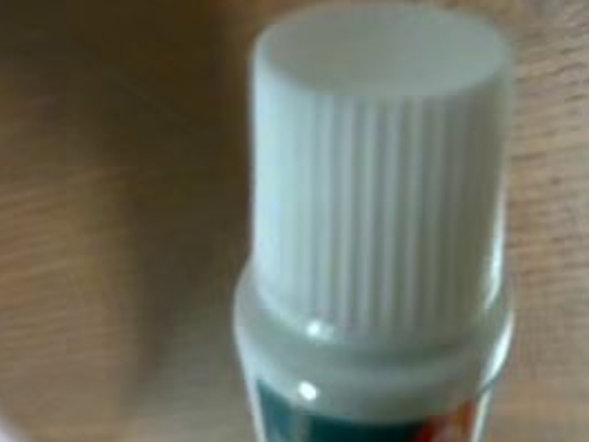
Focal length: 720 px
Which object lies further away from the lens, the point at (372, 1) or the point at (145, 203)? point at (145, 203)
What's the distance to the point at (3, 240) from the camera position in inches? A rough figure will do. Number only. 5
Tell which is farther away: the point at (207, 283) or the point at (205, 5). point at (207, 283)
Compute the depth of the point at (54, 416) in camera coordinates. Give it in inches. A rough figure will do. Number only. 7
How far is the point at (154, 336) from me, looking through this camera in inches? A rough figure will do. Number only. 6
I'm wondering how far the point at (54, 416) is from the point at (145, 203). Give it in inches. A rough figure will do. Number only. 3
